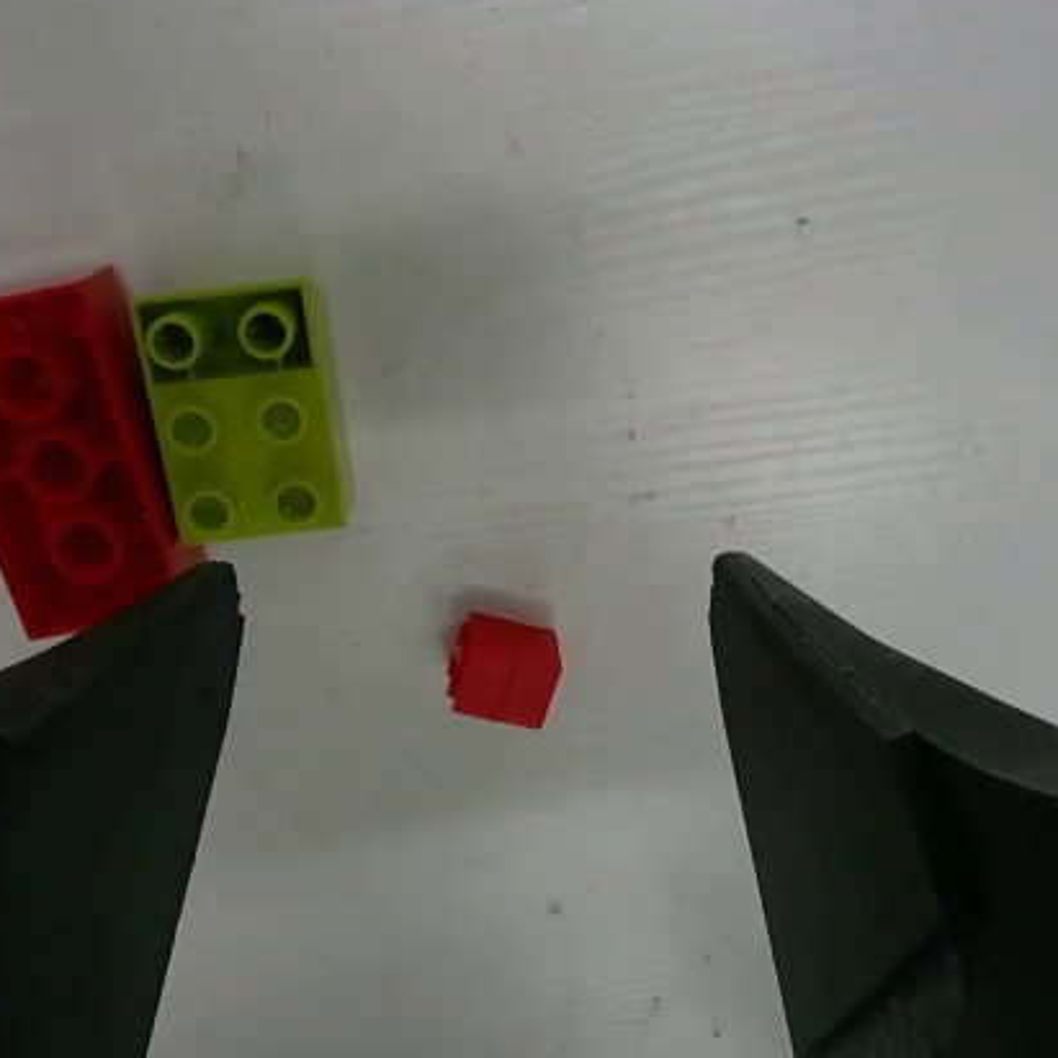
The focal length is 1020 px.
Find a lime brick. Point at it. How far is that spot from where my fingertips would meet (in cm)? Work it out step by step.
Where the fingertips would meet: pixel (474, 579), depth ~ 14.9 cm
Lime brick: pixel (243, 405), depth ~ 18.1 cm
Ahead = object depth - fingertip depth = 18.1 - 14.9 = 3.2 cm
Right of the fingertips ~ -4.2 cm
Down from the fingertips ~ -2.7 cm
Straight-line distance = sqrt(ahead**2 + right**2 + down**2) = sqrt(3.2**2 + (-4.2)**2 + (-2.7)**2) = 5.9 cm
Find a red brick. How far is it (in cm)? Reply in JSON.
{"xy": [45, 454], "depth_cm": 18.2}
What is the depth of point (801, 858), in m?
0.10
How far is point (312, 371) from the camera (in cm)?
18.0
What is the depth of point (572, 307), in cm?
19.9
